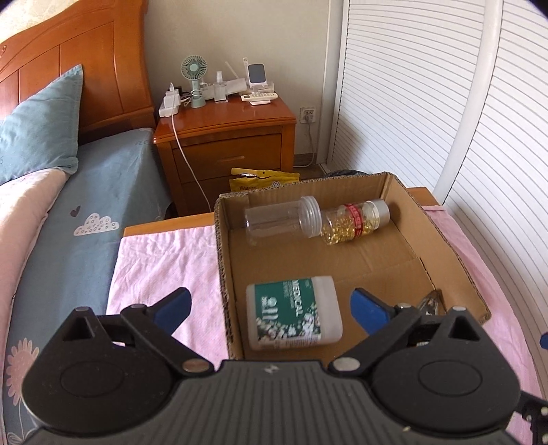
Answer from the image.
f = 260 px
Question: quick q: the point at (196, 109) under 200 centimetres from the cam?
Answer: yes

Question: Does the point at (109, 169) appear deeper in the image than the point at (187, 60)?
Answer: no

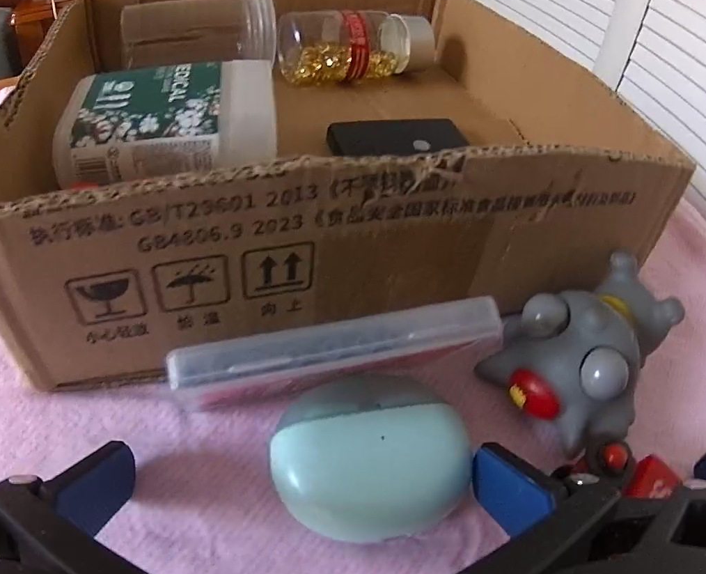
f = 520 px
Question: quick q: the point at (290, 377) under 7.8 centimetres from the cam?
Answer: no

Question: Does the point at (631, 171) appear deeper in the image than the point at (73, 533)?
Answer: yes

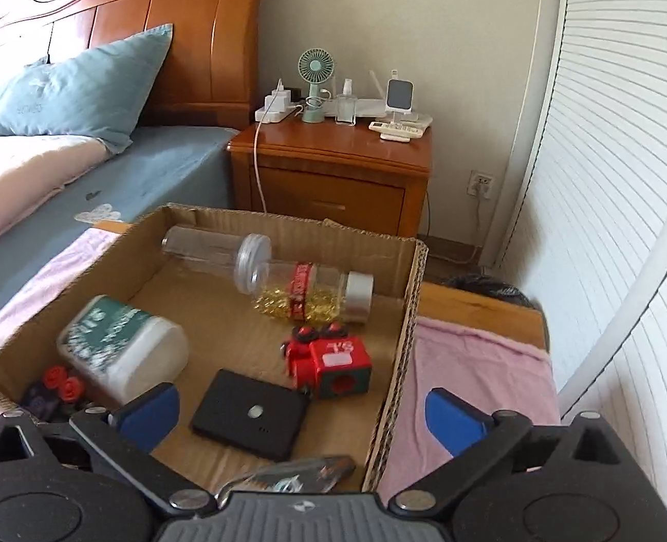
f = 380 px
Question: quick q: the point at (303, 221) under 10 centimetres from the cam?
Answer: no

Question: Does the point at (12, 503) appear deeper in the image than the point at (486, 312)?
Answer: no

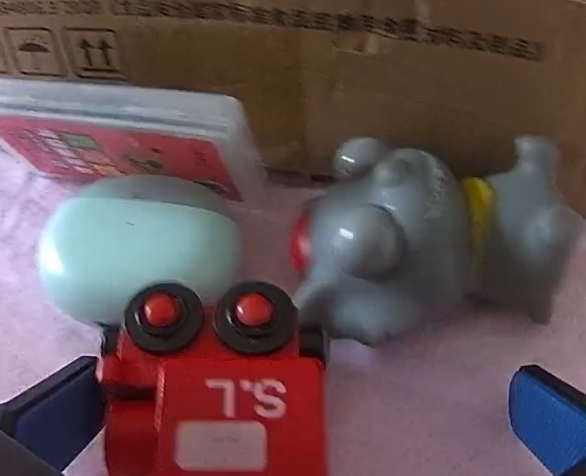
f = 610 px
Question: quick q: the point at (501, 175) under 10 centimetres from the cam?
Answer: no

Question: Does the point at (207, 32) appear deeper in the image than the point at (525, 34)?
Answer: yes

